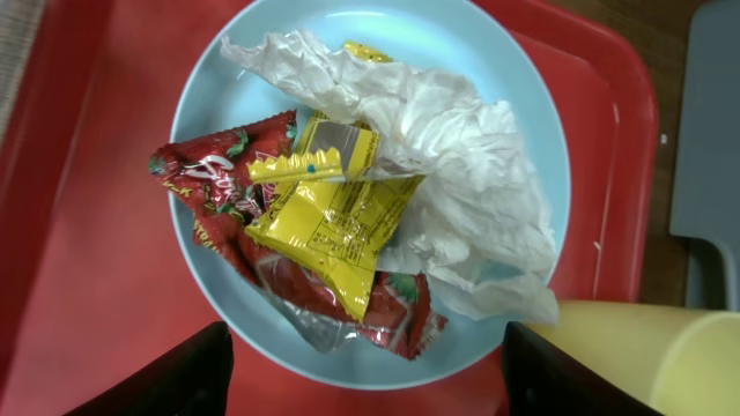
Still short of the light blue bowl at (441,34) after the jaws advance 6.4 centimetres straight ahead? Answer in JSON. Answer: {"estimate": true}
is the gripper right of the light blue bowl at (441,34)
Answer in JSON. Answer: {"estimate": false}
